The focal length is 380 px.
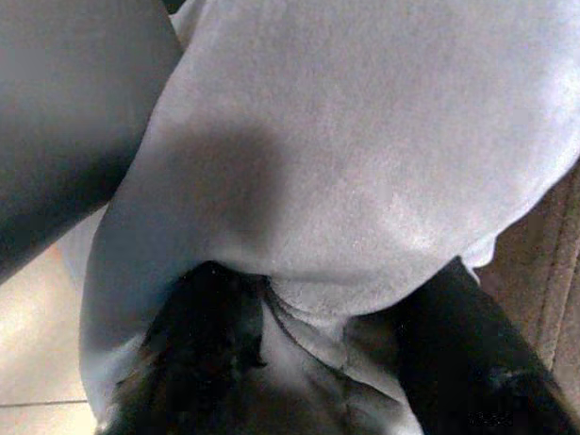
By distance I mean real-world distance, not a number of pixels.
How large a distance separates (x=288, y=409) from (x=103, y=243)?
5.1 cm

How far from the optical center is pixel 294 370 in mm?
82

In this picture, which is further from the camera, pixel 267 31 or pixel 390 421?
pixel 390 421

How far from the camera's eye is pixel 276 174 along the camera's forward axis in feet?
0.21

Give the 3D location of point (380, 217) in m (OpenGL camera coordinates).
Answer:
(0.015, 0.000, -0.063)

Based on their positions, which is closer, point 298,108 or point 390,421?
point 298,108

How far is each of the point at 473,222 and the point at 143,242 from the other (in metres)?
0.06

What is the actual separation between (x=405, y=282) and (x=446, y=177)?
0.82 inches

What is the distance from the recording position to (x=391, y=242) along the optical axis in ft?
0.21

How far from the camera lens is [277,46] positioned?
0.197 feet

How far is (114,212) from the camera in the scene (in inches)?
3.02

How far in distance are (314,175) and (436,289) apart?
30mm

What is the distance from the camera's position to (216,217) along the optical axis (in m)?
0.07

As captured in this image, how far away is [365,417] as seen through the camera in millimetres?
83

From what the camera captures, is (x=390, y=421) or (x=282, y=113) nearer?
(x=282, y=113)

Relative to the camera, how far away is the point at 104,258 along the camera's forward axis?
0.263ft

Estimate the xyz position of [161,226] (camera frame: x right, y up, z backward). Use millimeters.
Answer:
(-25, -2, -74)

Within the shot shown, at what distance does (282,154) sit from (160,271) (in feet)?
0.12

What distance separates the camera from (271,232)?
68mm

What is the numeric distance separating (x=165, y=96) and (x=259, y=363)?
5.5 cm

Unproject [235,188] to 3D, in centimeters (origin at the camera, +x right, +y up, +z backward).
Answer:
(-1.0, 0.5, -6.7)
